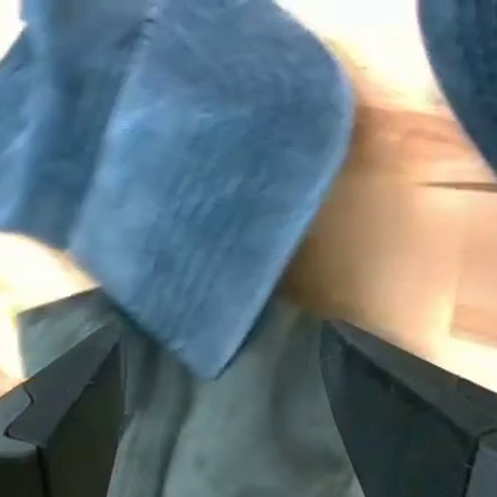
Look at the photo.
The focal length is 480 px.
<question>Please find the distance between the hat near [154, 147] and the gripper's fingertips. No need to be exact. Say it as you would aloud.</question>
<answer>seven centimetres</answer>
